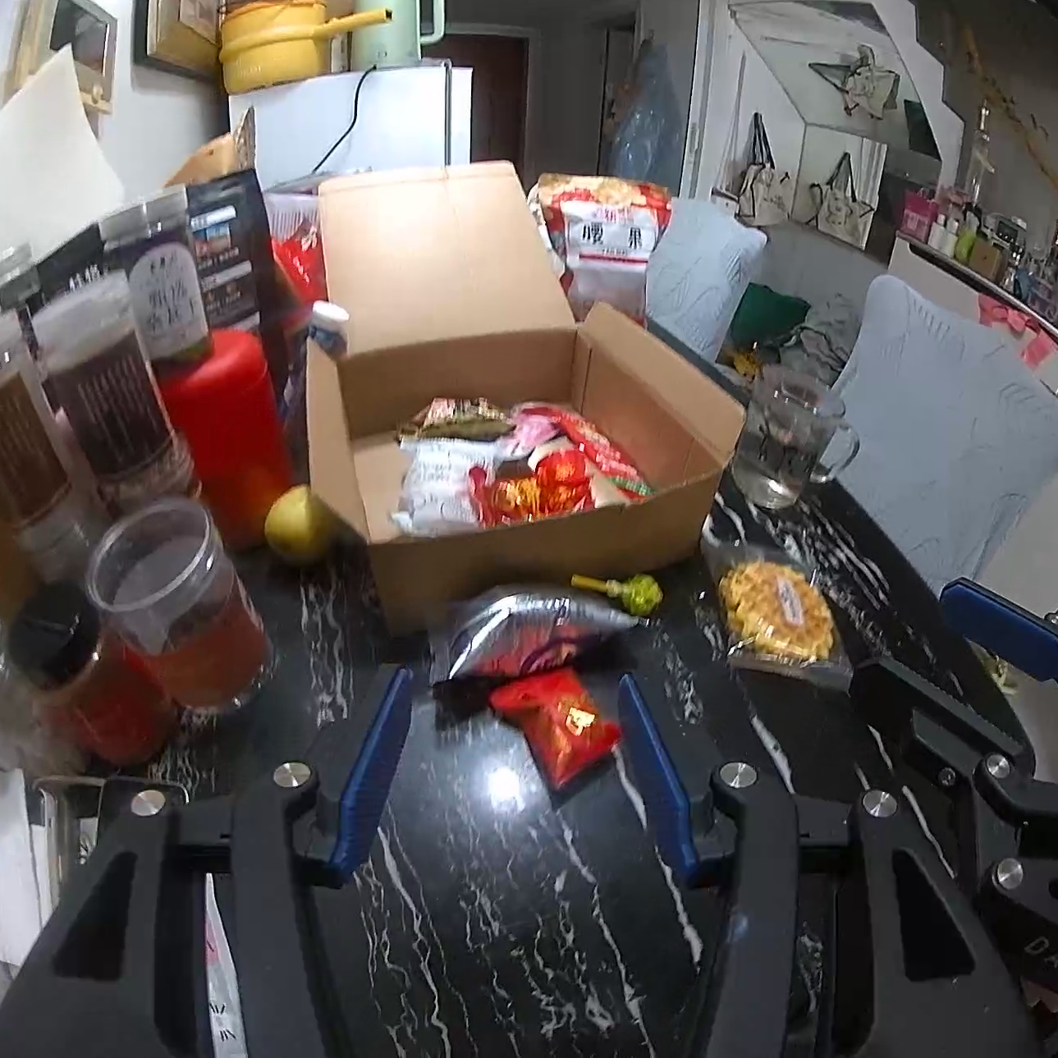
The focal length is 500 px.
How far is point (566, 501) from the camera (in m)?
0.34
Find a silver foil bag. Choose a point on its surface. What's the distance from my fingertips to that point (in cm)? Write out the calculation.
Where the fingertips would meet: pixel (508, 677), depth ≈ 13.1 cm
Silver foil bag: pixel (509, 634), depth ≈ 27.1 cm
Ahead = object depth − fingertip depth = 27.1 − 13.1 = 14.0 cm
Right of the fingertips ≈ 0.0 cm
Down from the fingertips ≈ 1.3 cm
Distance = √(ahead² + right² + down²) = √(14.0² + 0.0² + 1.3²) = 14.1 cm
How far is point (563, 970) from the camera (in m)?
0.18
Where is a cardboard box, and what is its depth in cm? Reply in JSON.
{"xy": [436, 259], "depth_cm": 43.6}
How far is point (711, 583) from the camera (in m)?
0.36
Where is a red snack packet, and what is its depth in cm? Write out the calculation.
Position in the image: (554, 711)
Edge pixels: (527, 739), (588, 695)
Apparent size = √((588 − 527)² + (739 − 695)²) = 75 px
Actual size ≈ 4.1 cm
Distance from the camera = focal length × actual size / apparent size = 500 × 4.1 / 75 = 27.3 cm
